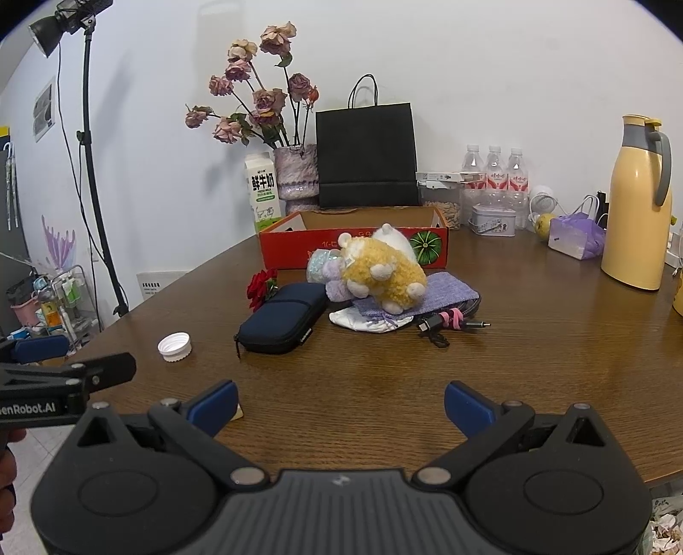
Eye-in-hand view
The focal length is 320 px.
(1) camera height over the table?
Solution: About 18.4 cm.
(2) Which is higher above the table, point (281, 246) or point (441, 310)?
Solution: Point (281, 246).
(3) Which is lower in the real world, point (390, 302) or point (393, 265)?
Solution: Point (390, 302).
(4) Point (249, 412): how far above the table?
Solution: About 0.0 cm.
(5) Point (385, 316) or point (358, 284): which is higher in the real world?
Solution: Point (358, 284).
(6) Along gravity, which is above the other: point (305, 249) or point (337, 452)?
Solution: Point (305, 249).
